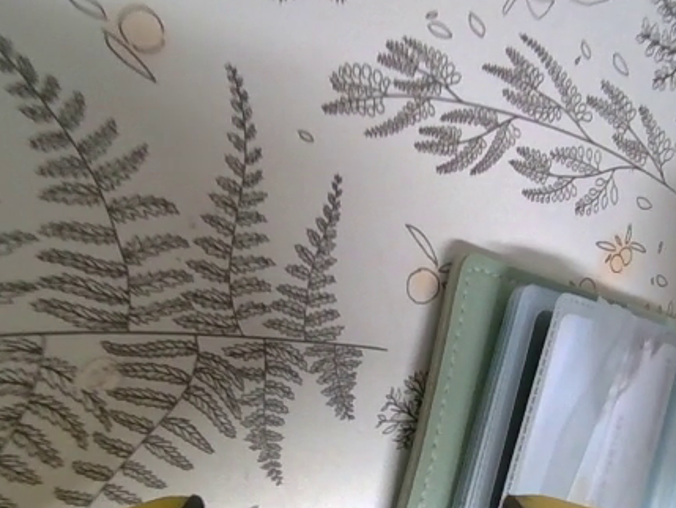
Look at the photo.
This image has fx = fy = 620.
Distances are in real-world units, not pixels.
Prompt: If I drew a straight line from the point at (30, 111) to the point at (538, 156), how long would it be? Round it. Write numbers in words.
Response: eleven centimetres

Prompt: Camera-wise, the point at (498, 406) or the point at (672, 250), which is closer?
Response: the point at (498, 406)

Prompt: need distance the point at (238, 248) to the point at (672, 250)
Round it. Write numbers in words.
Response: thirteen centimetres

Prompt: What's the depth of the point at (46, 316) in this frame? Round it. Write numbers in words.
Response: ten centimetres

